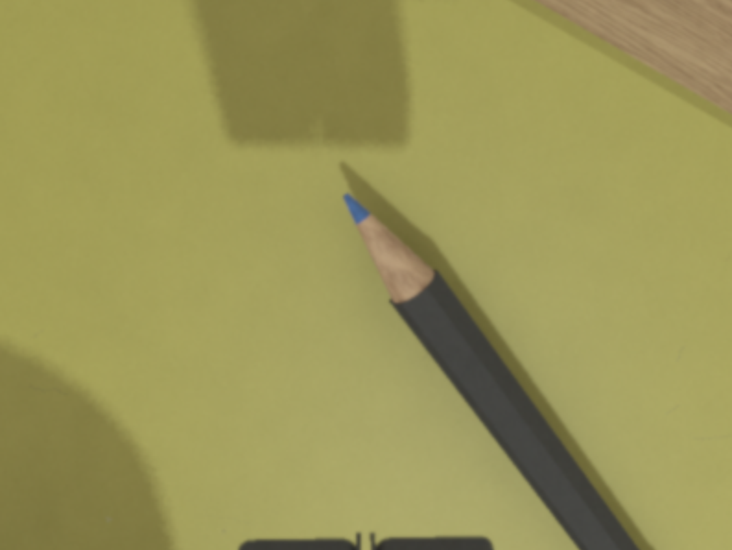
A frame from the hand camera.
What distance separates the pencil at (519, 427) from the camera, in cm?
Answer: Roughly 13.4 cm.
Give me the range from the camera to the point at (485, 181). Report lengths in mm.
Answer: Roughly 126 mm.
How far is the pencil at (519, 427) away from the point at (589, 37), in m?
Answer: Roughly 0.070 m.
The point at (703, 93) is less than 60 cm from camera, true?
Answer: No.
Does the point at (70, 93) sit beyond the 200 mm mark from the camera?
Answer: No.
